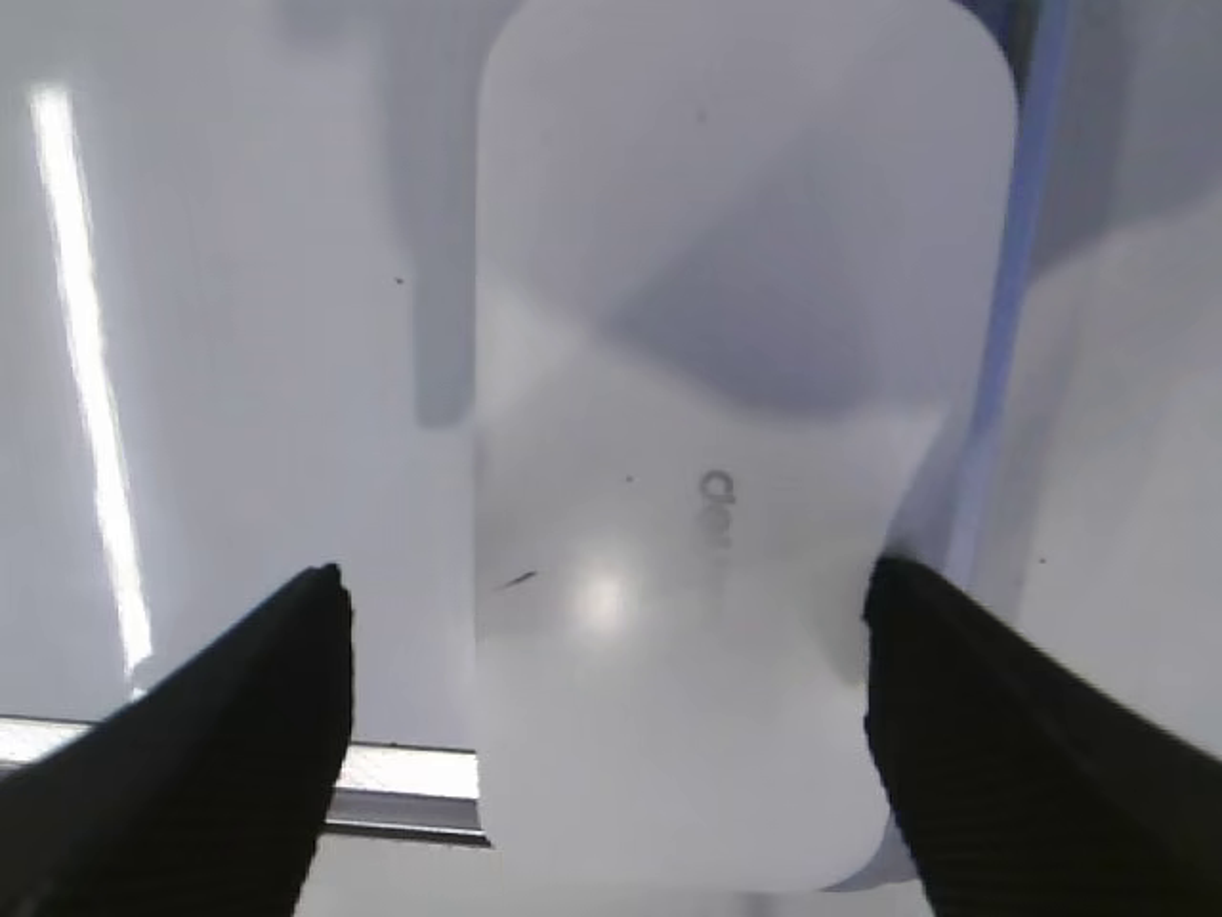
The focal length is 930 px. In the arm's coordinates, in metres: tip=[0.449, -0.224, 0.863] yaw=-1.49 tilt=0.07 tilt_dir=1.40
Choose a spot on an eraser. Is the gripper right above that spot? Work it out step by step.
Eraser: pixel (734, 383)
Where the gripper would land: (608, 591)
Error right in the image ~ 0.015 m
Error up in the image ~ 0.030 m
Image right, in the arm's axes = (cos(yaw), sin(yaw)) = (cos(-1.49), sin(-1.49)) = (0.081, -0.997)
Image up, in the arm's axes = (-sin(yaw), cos(yaw)) = (0.997, 0.081)
Move = error right * image right + error up * image up = 0.015 * (0.081, -0.997) + 0.030 * (0.997, 0.081) = (0.031, -0.013) m
New position = tip + move = (0.449, -0.224) + (0.031, -0.013) = (0.480, -0.237) m
Distance to move = sqrt(0.031**2 + (-0.013)**2) = 0.034 m
Lined up (within 0.02 m)? 0.034 >= 0.02, so no
